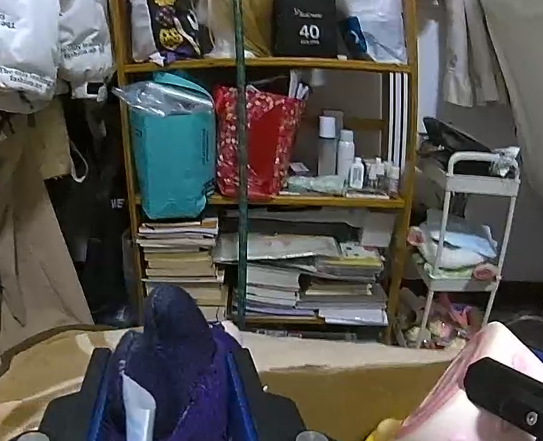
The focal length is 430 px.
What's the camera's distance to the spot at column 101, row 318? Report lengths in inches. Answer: 41.5 inches
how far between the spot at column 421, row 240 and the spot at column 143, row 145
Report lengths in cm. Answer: 68.5 centimetres
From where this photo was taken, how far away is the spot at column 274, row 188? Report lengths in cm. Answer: 101.7 centimetres
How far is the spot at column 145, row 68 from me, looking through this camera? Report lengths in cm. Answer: 90.4 centimetres
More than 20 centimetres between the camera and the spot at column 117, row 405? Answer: No
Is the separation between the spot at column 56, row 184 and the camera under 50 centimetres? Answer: No
